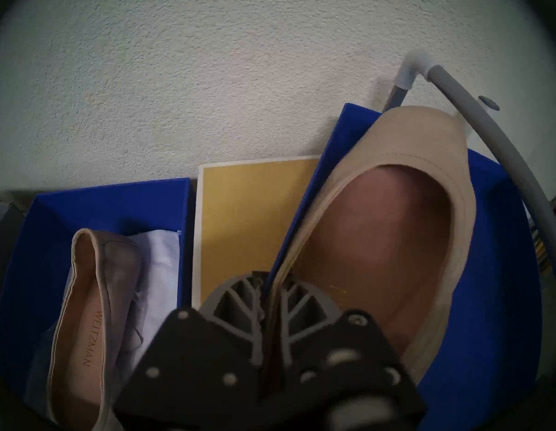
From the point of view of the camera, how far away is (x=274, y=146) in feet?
0.87

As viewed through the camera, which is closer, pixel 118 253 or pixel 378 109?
pixel 118 253

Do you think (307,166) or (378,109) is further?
(378,109)

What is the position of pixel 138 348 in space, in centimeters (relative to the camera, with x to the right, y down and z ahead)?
(-12.5, 12.1, 17.9)

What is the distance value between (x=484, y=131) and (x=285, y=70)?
0.530ft

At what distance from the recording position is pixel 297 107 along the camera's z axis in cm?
22.5

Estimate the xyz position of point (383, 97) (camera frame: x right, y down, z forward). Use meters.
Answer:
(0.114, -0.127, 0.228)

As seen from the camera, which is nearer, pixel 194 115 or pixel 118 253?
pixel 118 253

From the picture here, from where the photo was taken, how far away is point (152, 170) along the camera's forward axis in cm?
26.5

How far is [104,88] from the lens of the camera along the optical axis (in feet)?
0.55

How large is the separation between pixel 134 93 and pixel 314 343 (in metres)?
0.24

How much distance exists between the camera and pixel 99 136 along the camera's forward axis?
209mm

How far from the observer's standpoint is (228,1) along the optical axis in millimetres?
135

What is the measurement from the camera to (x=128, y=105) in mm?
189

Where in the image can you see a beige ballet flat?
[377, 242]

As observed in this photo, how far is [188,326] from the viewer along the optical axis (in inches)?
2.80

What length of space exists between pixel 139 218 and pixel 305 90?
0.718 ft

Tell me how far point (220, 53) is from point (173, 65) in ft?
0.14
